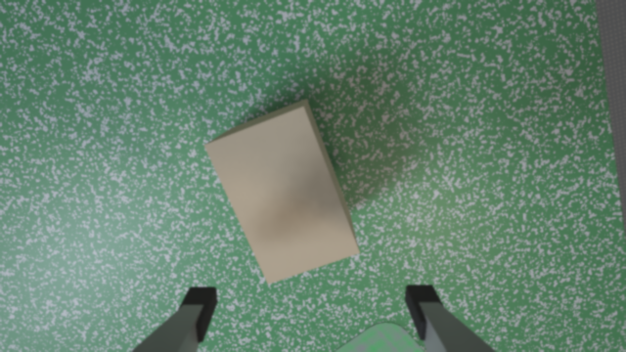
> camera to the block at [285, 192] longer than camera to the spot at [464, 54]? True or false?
false
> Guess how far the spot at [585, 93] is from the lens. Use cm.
The spot at [585, 93] is at a depth of 20.4 centimetres.
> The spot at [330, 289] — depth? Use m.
From the lens, the spot at [330, 289] is about 0.236 metres away.
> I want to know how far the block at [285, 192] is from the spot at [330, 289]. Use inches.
As the crow flies, the block at [285, 192] to the spot at [330, 289] is 3.8 inches.
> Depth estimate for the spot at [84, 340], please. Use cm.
The estimated depth of the spot at [84, 340] from the camera is 24.7 centimetres.
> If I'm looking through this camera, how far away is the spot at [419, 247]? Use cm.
From the lens, the spot at [419, 247] is about 22.8 centimetres away.
